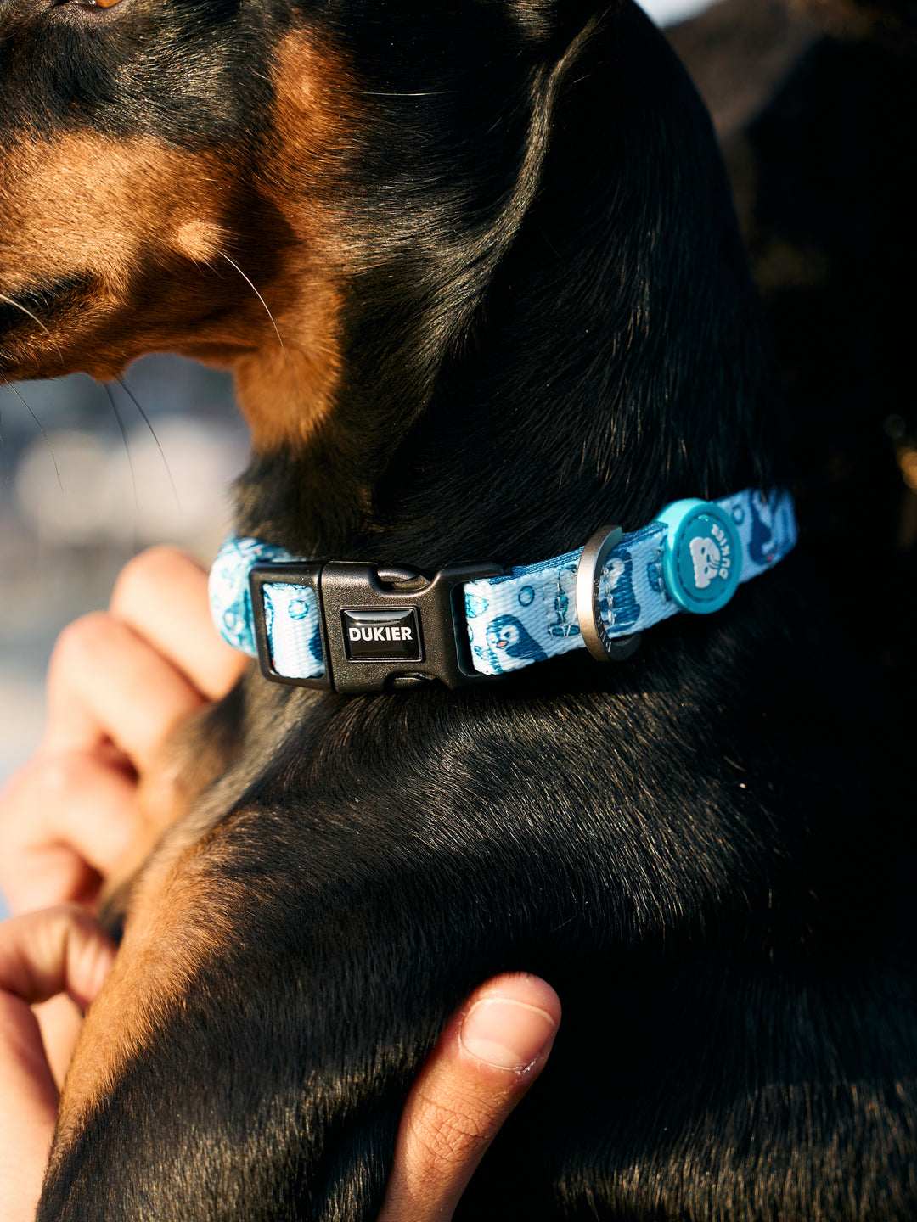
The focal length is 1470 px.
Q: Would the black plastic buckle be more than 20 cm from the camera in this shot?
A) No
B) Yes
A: B) Yes
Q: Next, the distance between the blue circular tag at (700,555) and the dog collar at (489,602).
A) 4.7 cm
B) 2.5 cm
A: A) 4.7 cm
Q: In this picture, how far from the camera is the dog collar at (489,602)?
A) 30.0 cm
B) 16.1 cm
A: A) 30.0 cm
